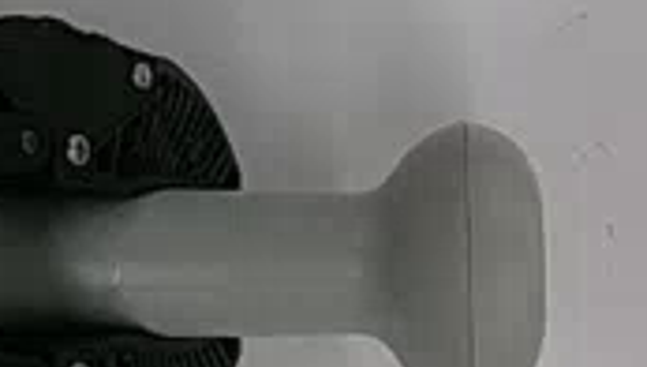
Query: How far back from the lens is the spot at [611, 129]?
(A) 5.9 in
(B) 12.9 in
Result: (B)
Query: How far from the camera would you say the spot at [510, 102] is?
(A) 12.1 in
(B) 1.3 in
(C) 5.7 in
(D) 2.7 in
Result: (A)
Query: How far does the camera sit from the spot at [607, 260]?
(A) 6.1 in
(B) 25.2 in
(C) 51.5 in
(D) 12.4 in
Result: (D)
Query: The spot at [390, 159] is how far from the camera?
(A) 11.0 in
(B) 16.8 in
Result: (A)
Query: From this vantage point, how far off is the spot at [409, 106]?
(A) 5.8 in
(B) 11.3 in
Result: (B)
Query: Depth estimate for the spot at [562, 219], please.
(A) 4.0 in
(B) 8.4 in
(C) 5.8 in
(D) 12.1 in
Result: (D)
